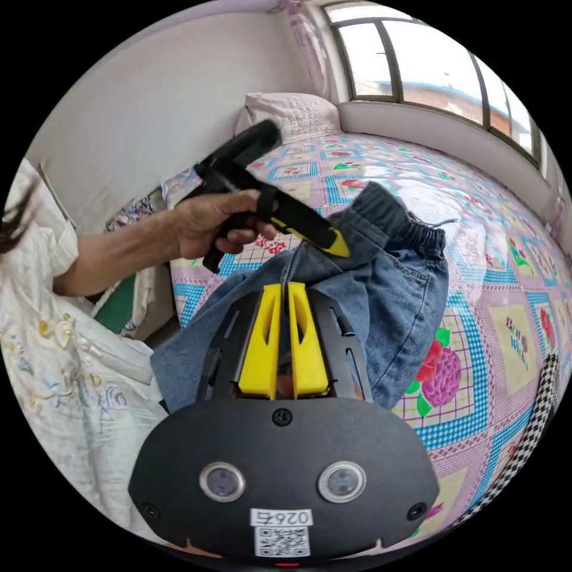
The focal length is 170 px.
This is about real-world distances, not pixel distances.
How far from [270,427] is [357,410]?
0.029 m

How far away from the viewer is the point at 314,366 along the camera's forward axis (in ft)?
0.223

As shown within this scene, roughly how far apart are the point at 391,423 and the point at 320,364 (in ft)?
0.123

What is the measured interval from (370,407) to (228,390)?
0.053m

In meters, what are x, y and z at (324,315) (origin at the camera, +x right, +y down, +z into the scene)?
(0.021, 0.013, 0.092)

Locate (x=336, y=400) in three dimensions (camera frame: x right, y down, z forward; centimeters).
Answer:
(1.7, 3.6, 4.9)

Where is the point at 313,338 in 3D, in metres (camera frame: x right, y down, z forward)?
(0.013, 0.023, 0.080)

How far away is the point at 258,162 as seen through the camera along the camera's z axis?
3.241 ft

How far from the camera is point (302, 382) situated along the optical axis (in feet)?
0.205

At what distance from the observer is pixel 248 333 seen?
0.269 ft

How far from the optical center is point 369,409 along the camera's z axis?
1.77 inches

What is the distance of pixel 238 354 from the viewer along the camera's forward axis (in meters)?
0.072

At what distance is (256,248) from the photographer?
0.372 metres

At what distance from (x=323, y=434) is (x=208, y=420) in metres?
0.037

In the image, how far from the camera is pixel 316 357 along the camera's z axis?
7.2cm

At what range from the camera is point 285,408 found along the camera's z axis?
0.048m

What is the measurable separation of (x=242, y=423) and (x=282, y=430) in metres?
0.013

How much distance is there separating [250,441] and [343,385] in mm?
40
